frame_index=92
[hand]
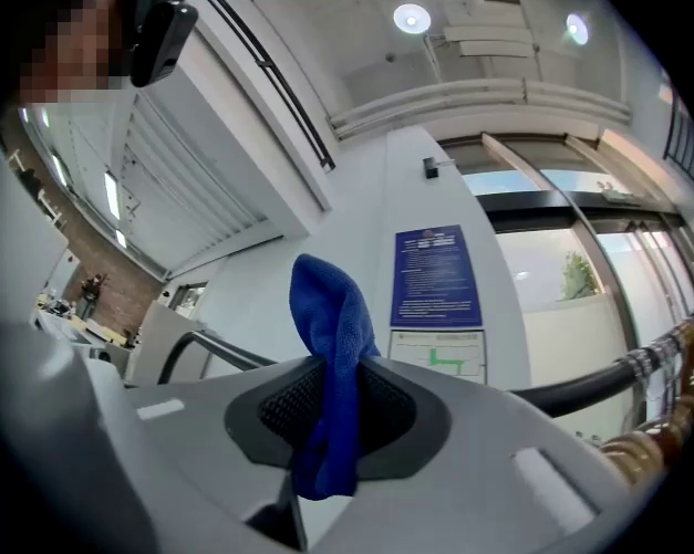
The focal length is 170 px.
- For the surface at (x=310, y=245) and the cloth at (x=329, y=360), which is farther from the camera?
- the surface at (x=310, y=245)
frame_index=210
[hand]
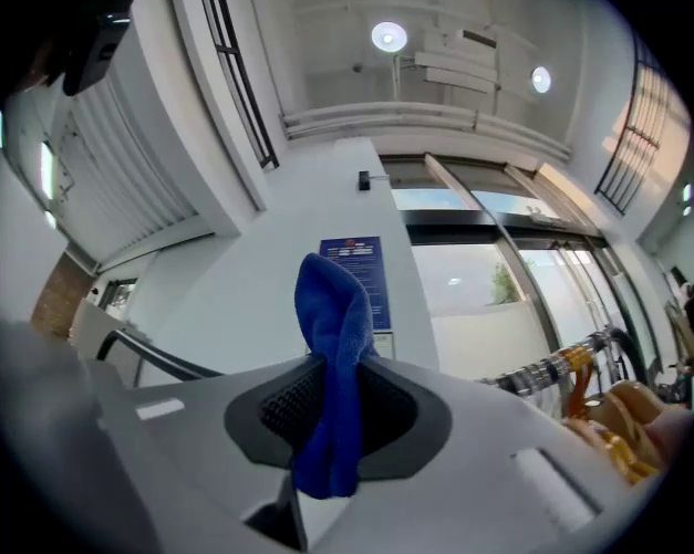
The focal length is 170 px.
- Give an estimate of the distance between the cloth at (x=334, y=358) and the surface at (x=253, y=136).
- 85.9 inches
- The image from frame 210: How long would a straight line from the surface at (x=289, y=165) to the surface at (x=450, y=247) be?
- 76.3 inches
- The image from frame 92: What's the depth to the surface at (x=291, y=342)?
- 28.0 inches
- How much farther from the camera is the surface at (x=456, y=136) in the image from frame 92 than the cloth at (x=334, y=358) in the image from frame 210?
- 70.0 inches
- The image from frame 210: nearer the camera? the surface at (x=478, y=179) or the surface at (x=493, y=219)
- the surface at (x=493, y=219)
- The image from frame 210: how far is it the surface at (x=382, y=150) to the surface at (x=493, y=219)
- 85.9 inches
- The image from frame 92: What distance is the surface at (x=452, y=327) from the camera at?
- 18.3 inches
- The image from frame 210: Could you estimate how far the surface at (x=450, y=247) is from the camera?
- 47.7 inches
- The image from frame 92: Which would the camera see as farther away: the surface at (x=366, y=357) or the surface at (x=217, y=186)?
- the surface at (x=217, y=186)
